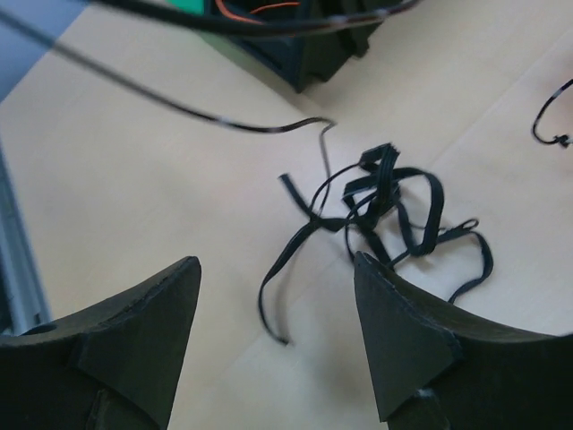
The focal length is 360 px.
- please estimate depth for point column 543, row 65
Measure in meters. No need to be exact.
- 0.19 meters.
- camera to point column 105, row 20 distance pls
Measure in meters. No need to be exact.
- 0.44 meters.
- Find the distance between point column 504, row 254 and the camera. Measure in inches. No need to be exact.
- 7 inches.
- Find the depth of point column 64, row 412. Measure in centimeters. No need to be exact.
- 6 centimeters.
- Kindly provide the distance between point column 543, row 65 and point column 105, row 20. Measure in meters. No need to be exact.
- 0.47 meters.
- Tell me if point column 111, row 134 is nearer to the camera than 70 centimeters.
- Yes.
